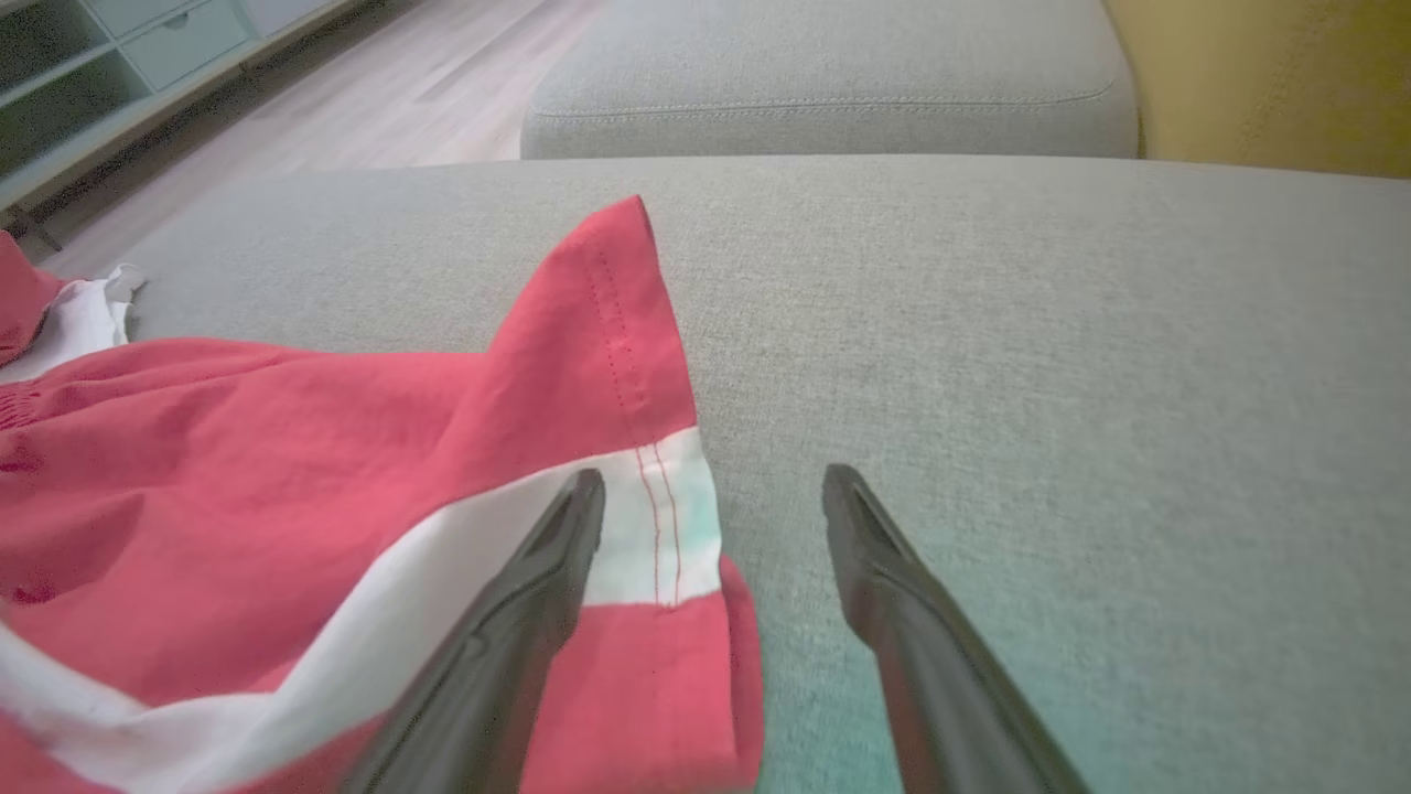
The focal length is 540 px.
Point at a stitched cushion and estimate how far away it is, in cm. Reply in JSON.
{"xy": [827, 100], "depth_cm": 43.2}
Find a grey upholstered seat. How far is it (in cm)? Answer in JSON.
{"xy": [1046, 330], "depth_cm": 18.7}
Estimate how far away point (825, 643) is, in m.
0.14
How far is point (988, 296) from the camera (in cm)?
20.2
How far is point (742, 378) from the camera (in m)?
0.19
